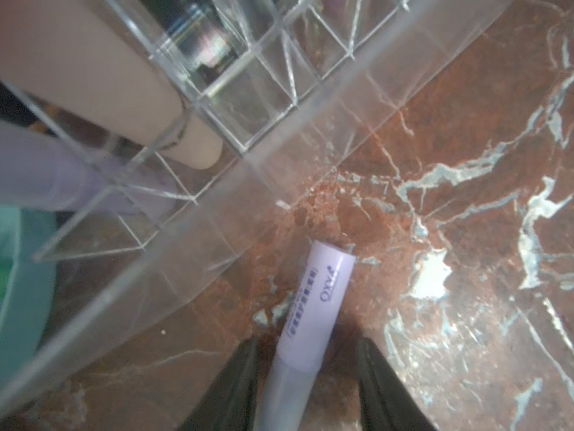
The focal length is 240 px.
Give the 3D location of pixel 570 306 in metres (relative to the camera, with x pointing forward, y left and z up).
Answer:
(0.087, -0.112, -0.034)

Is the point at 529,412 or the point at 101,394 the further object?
the point at 101,394

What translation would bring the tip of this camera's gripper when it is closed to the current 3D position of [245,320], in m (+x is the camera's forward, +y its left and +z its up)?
(0.005, 0.024, 0.010)

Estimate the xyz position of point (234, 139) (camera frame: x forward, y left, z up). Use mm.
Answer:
(103, 22, 30)

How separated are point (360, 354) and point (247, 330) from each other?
0.045m

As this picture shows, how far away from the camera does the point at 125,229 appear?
0.108 m

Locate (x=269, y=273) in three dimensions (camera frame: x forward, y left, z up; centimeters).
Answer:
(10.0, 0.7, -2.2)

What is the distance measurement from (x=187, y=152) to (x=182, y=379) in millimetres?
86

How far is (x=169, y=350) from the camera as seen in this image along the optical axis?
0.341ft

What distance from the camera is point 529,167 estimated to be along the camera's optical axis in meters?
0.090

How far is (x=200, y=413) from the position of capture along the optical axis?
0.206ft

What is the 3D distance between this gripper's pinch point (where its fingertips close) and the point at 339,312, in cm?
1.9

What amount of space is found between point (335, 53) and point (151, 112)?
0.074 metres

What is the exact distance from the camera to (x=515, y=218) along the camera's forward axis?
0.090m

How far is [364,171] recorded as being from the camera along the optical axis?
9.8 centimetres

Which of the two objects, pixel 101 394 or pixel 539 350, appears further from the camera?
pixel 101 394

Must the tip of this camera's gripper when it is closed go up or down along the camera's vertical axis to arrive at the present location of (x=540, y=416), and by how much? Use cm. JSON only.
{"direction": "down", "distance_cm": 2.4}

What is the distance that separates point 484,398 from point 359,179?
0.311 feet

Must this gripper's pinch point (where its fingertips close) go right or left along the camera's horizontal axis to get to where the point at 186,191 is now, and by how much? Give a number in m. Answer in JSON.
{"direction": "left", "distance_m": 0.048}

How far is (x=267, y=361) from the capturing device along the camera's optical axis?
0.099 m

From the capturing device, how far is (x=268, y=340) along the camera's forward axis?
9.9cm

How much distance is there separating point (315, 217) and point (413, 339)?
0.061m

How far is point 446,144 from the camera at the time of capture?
9.4cm

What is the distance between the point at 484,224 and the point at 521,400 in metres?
0.066
